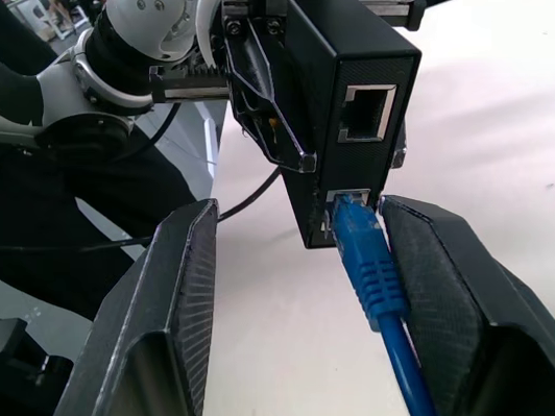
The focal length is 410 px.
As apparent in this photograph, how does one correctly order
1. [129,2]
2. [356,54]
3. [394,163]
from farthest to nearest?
[129,2] → [394,163] → [356,54]

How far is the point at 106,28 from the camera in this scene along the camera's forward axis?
23.5 cm

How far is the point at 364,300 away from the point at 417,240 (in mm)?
18

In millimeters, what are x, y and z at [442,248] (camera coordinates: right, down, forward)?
(28, 7, 71)

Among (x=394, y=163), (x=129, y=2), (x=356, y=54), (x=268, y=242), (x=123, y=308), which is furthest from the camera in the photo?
(x=268, y=242)

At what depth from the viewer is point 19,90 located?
0.860 feet

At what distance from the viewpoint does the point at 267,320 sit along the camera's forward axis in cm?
25.7

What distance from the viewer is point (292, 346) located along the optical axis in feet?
0.78

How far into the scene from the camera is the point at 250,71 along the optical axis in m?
0.12

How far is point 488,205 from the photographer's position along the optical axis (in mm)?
260

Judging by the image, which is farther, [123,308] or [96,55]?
[96,55]

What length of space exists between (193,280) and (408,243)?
4.4cm

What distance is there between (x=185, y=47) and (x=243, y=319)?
0.562ft

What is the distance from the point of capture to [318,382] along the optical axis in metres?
0.22

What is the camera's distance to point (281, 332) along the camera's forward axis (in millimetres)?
248

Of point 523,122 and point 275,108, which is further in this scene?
point 523,122

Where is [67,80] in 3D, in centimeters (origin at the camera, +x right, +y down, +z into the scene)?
(-14.2, -8.6, 26.9)

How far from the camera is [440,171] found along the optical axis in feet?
0.98

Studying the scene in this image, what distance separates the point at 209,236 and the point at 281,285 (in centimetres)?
19.5

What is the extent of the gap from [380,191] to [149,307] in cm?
7.1

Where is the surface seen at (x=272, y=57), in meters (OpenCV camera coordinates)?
(-0.001, -0.043, 0.116)

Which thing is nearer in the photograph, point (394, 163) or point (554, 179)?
point (394, 163)

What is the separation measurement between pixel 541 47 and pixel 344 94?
0.38 metres
